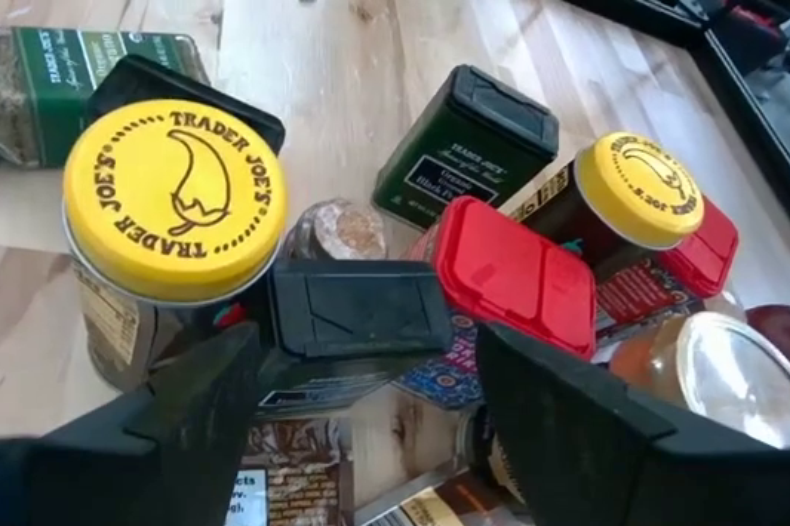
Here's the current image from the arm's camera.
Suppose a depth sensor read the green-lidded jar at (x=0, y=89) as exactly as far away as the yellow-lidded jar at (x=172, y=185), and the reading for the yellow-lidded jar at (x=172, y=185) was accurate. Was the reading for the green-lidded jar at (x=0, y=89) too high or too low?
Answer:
too low
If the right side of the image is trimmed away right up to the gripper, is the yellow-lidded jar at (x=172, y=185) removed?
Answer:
no
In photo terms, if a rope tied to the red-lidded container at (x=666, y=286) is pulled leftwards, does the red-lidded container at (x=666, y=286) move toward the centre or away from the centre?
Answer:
toward the centre
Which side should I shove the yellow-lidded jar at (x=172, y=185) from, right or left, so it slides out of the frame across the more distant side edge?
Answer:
left
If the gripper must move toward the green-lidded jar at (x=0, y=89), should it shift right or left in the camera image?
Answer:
left
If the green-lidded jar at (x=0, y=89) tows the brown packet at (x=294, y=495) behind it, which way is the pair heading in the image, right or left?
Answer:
left
